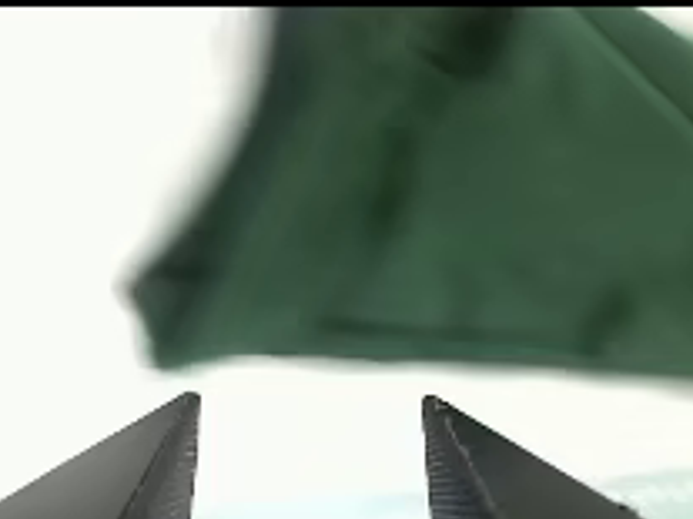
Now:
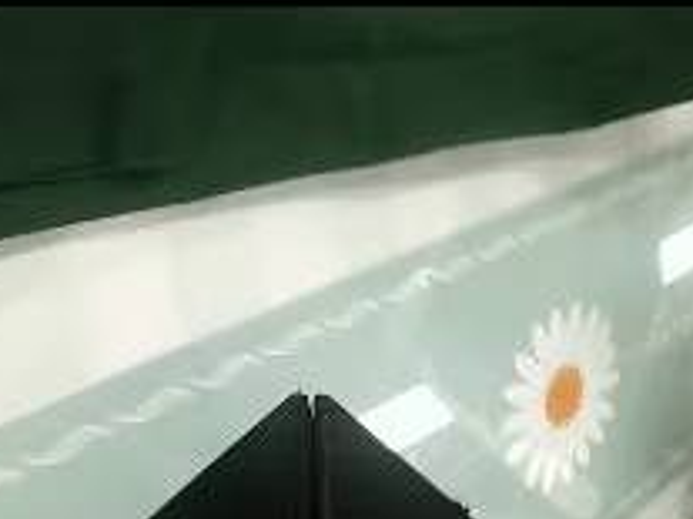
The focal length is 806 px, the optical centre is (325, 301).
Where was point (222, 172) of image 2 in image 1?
[628, 372]
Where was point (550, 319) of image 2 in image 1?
out of view
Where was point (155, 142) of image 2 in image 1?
[602, 337]
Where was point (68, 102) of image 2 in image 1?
[570, 295]
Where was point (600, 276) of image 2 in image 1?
out of view
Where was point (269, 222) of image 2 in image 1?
[635, 416]
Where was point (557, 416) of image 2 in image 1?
out of view
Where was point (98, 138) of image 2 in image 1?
[573, 324]
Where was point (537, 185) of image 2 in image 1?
out of view
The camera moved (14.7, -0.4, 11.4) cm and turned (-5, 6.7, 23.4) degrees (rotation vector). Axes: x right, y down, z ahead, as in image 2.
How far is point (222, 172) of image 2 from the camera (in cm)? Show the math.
Same point in image 1: (628, 372)
Lens distortion: small
Without the rotation = (628, 372) rotated by (5, -6.7, -23.4) degrees = (517, 199)
Parallax in x = 517 - 222 = 295 px
Pixels from centre = 517 - 325 = 192 px
Depth = (focal length * move right - pixels from centre * move ahead) / parallax = (806 * 14.7 - 192 * 11.4) / 295 = (11848.2 - 2188.8) / 295 = 9659.4 / 295 = 32.7 cm
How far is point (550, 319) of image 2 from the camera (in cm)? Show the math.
Same point in image 1: out of view, so can't triangulate
Depth by eye ~ 48.8 cm
